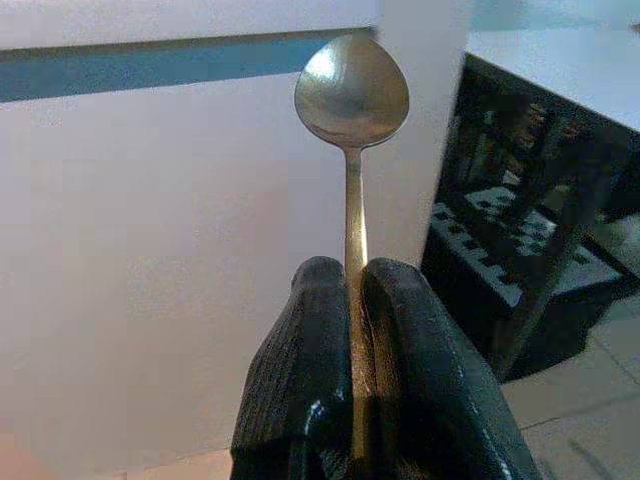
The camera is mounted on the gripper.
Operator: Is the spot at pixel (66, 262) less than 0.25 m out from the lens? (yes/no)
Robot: no
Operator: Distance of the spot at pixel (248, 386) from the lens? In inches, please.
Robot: about 2.6 in
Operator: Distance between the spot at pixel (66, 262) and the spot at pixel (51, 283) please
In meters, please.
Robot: about 0.043 m
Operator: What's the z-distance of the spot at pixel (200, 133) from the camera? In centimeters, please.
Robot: about 42.1 cm
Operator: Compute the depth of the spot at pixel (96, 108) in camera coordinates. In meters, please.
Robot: about 0.383 m
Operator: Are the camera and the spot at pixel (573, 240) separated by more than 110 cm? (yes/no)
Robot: no
